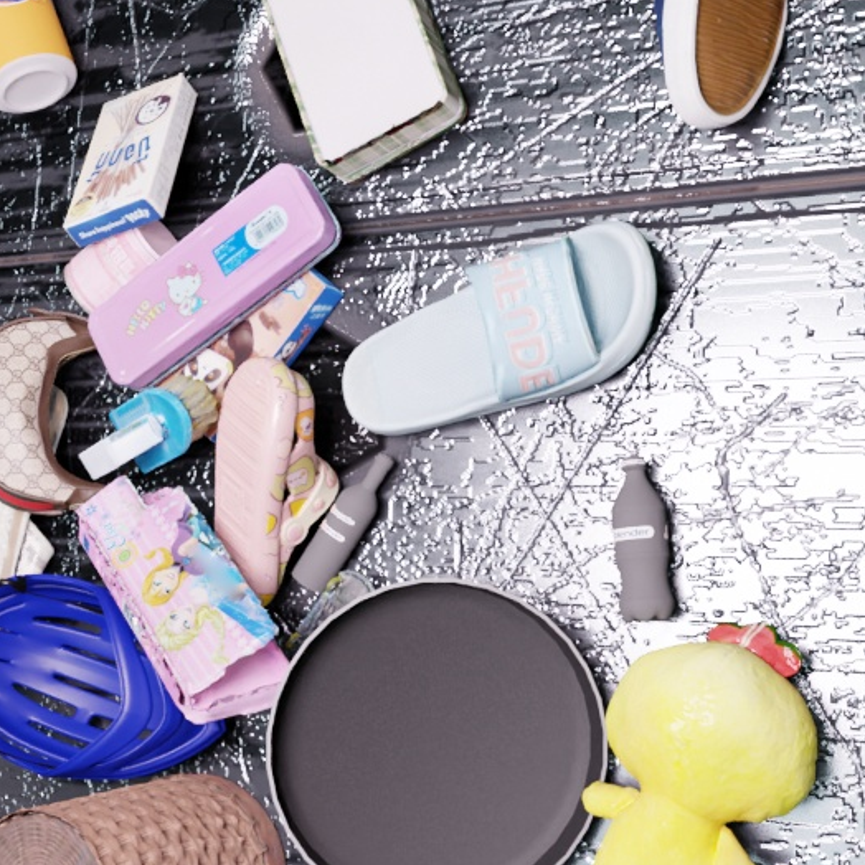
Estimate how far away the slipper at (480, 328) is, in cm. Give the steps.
Edges: (343, 393), (656, 282)
Actual size across the view ~ 23.1 cm
Size in pixels = sqrt((656 - 343)**2 + (393 - 282)**2) = 332 px
Focal length ~ 1510 px
Distance = focal length * actual size / size in pixels = 1510 * 23.1 / 332 = 105.1 cm
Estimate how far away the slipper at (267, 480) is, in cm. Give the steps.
Edges: (275, 359), (267, 604)
Actual size across the view ~ 18.2 cm
Size in pixels = sqrt((275 - 267)**2 + (604 - 359)**2) = 245 px
Distance = focal length * actual size / size in pixels = 1510 * 18.2 / 245 = 112.2 cm
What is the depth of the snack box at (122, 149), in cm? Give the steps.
Edges: (183, 75), (78, 245)
Actual size across the view ~ 15.9 cm
Size in pixels = sqrt((183 - 78)**2 + (245 - 75)**2) = 200 px
Distance = focal length * actual size / size in pixels = 1510 * 15.9 / 200 = 120.0 cm
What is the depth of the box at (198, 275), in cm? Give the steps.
Edges: (103, 361), (320, 193)
Actual size across the view ~ 20.8 cm
Size in pixels = sqrt((320 - 103)**2 + (361 - 193)**2) = 274 px
Distance = focal length * actual size / size in pixels = 1510 * 20.8 / 274 = 114.6 cm
